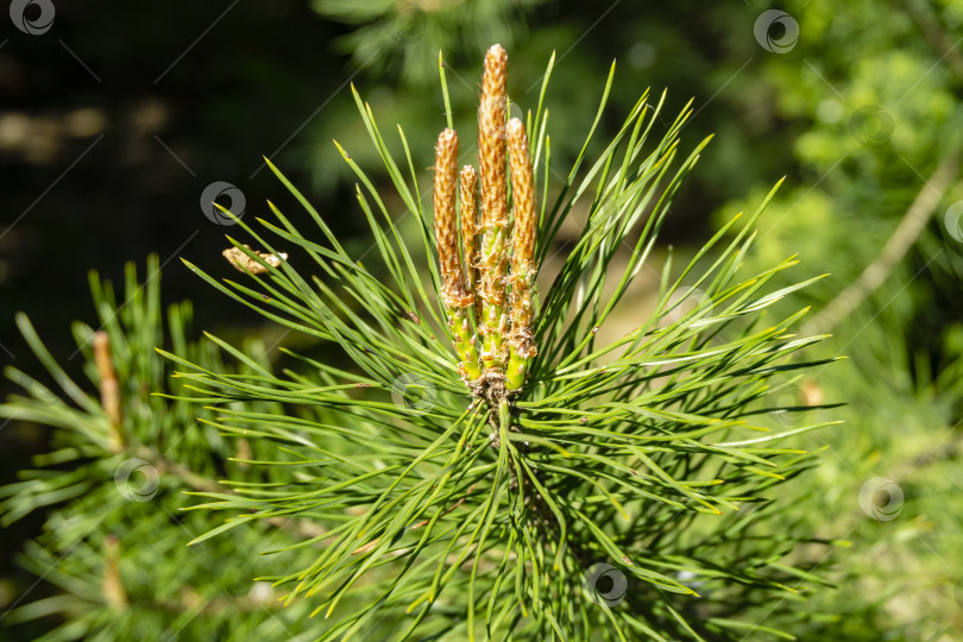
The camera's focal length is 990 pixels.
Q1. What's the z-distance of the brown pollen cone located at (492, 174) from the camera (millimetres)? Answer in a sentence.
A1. In camera coordinates, the brown pollen cone located at (492, 174) has a depth of 183 millimetres.

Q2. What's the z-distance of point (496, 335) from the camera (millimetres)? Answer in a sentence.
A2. In camera coordinates, point (496, 335) has a depth of 203 millimetres.

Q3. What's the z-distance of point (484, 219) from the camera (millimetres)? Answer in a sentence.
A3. In camera coordinates, point (484, 219) has a depth of 191 millimetres.

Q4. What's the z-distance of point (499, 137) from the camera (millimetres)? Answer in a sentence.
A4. In camera coordinates, point (499, 137) has a depth of 181 millimetres.

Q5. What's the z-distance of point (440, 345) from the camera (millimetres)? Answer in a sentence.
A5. In camera coordinates, point (440, 345) has a depth of 218 millimetres.

